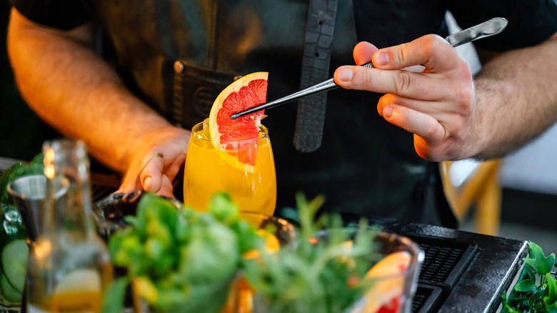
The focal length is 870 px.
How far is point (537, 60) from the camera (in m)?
1.03
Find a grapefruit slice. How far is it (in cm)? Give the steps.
Position in the image: (241, 126)
Endpoints: (231, 164), (246, 75)
Span in the image = √((246 − 231)² + (164 − 75)²) = 90 px
True span ≈ 8.4 cm
Distance from the camera = focal length × true span / span in the image = 870 × 8.4 / 90 = 81.2 cm
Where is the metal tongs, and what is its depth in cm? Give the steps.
Position in the image: (330, 83)
Endpoints: (232, 118), (506, 21)
Span in the image = √((506 − 232)² + (118 − 21)²) = 291 px
True span ≈ 27.6 cm
Distance from the camera = focal length × true span / span in the image = 870 × 27.6 / 291 = 82.5 cm
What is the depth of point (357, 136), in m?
1.07
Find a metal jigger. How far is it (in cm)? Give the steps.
Position in the image: (33, 201)
Endpoints: (30, 240), (35, 175)
Span in the image = √((35 − 30)² + (240 − 175)²) = 65 px
True span ≈ 4.6 cm
Distance from the camera = focal length × true span / span in the image = 870 × 4.6 / 65 = 61.6 cm
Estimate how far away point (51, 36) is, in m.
1.15
